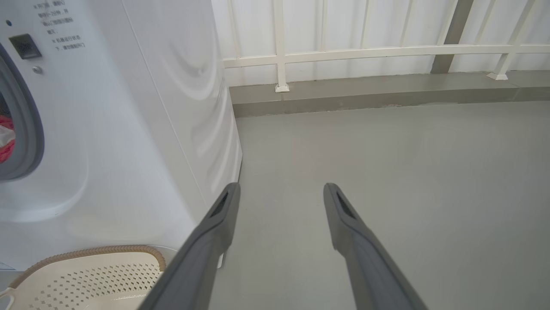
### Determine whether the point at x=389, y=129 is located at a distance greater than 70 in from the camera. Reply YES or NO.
NO

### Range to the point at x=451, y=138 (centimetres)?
73.2 cm

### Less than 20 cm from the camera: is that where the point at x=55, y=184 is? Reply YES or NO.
NO

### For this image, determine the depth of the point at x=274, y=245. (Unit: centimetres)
48.4 cm

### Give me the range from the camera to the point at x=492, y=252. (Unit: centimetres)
42.2 cm

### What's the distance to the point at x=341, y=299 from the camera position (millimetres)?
387 mm

